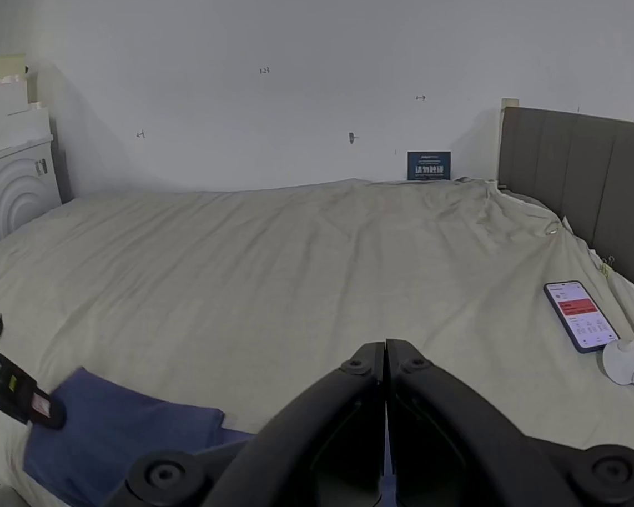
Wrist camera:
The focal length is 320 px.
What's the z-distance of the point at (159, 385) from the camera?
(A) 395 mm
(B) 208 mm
A
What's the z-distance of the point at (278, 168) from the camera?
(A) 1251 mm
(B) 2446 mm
A
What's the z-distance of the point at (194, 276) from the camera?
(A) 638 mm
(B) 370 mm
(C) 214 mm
A
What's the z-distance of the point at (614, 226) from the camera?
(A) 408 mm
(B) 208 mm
A
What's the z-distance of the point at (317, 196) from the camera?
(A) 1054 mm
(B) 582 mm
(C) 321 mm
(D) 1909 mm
A
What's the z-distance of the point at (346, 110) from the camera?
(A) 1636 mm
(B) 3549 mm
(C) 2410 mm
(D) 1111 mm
D
